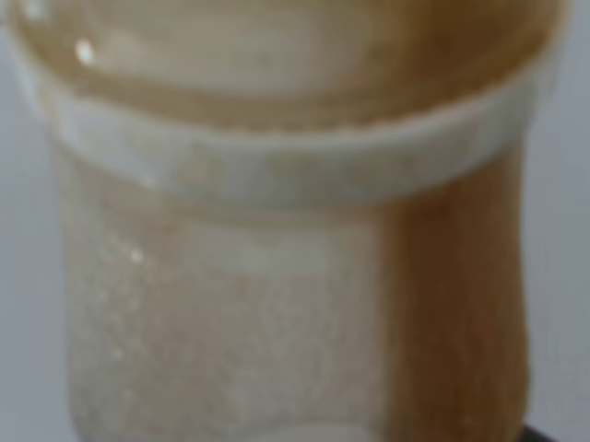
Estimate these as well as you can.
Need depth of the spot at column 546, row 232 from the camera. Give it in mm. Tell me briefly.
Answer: About 308mm.
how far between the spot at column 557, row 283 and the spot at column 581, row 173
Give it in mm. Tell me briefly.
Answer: roughly 62mm
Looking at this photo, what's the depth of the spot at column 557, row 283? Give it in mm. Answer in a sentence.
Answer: I'd say 302mm.
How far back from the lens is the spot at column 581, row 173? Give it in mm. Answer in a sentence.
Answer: It's 309mm away.
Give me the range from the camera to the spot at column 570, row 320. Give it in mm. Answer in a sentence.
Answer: The camera is 298mm from the spot at column 570, row 320.
